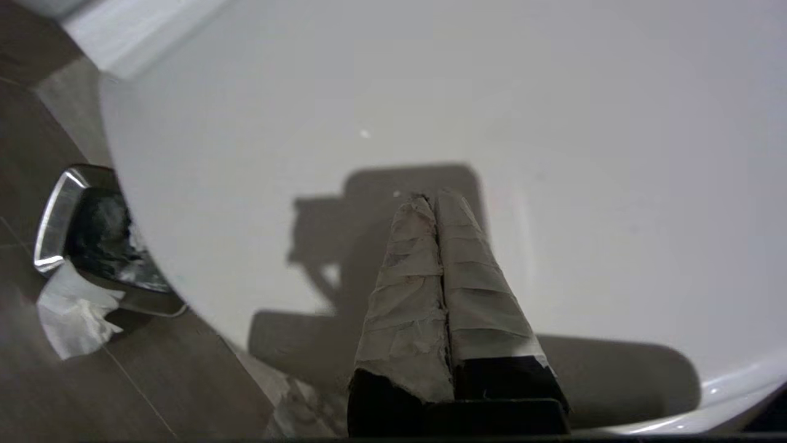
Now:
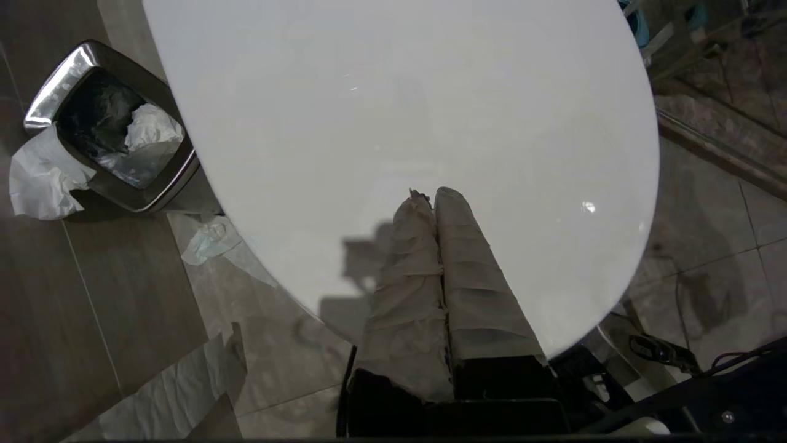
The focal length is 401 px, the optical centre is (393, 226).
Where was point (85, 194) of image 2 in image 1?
[116, 313]
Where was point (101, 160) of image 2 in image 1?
[121, 276]
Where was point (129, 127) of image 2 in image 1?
[130, 228]
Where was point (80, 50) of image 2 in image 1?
[67, 177]
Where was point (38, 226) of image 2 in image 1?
[83, 359]
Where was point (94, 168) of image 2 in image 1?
[121, 288]
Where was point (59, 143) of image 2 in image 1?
[78, 276]
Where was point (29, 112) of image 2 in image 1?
[36, 253]
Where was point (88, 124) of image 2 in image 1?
[93, 242]
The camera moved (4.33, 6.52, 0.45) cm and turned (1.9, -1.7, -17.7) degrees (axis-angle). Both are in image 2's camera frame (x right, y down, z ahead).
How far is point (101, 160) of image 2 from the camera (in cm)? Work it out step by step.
Match in image 1: (121, 276)
Lens distortion: small
With the camera's turn undone = (121, 276) rotated by (-1.9, 1.7, 17.7) degrees = (133, 206)
Disparity in y = 206 - 160 = 46 px
Pixels from centre = 206 - 226 = -20 px
Depth = (focal length * move down - pixels from centre * move ahead) / disparity = (401 * 6.52 - (-20) * 0.45) / 46 = (2614.52 - (-9)) / 46 = 2623.52 / 46 = 57.0 cm
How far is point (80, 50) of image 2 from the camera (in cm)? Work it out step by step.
Match in image 1: (67, 177)
Lens distortion: small
With the camera's turn undone = (67, 177) rotated by (-1.9, 1.7, 17.7) degrees = (116, 99)
Disparity in y = 99 - 50 = 49 px
Pixels from centre = 99 - 226 = -127 px
Depth = (focal length * move down - pixels from centre * move ahead) / disparity = (401 * 6.52 - (-127) * 0.45) / 49 = (2614.52 - (-57.15)) / 49 = 2671.67 / 49 = 54.5 cm
